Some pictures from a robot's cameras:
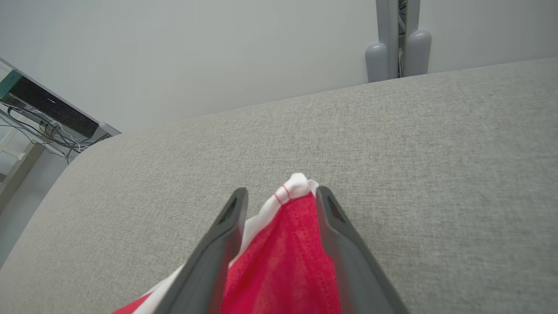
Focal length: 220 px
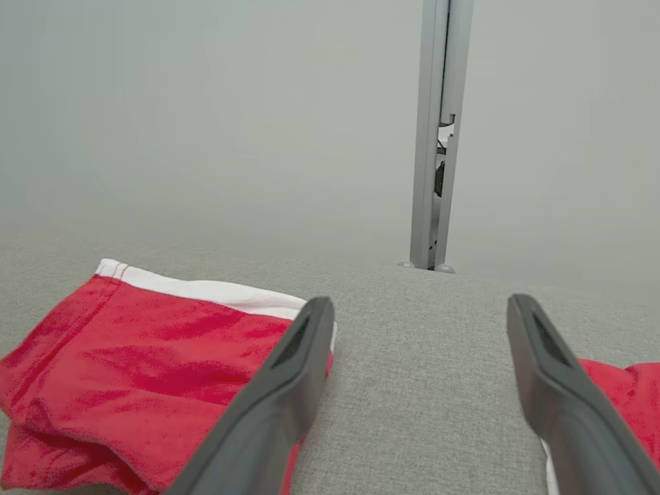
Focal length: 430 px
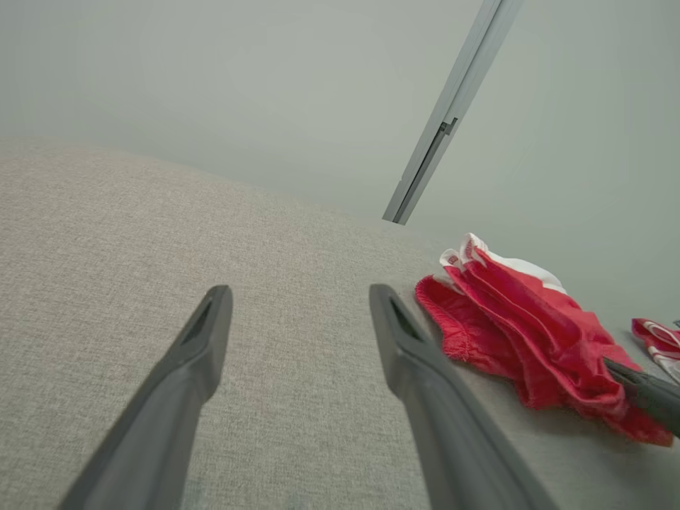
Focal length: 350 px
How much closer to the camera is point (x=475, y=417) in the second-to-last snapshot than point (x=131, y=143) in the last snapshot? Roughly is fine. 28 cm.
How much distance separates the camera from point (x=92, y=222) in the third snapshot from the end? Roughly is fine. 20 cm.
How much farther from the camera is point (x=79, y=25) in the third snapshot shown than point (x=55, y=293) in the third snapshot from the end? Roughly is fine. 27 cm.
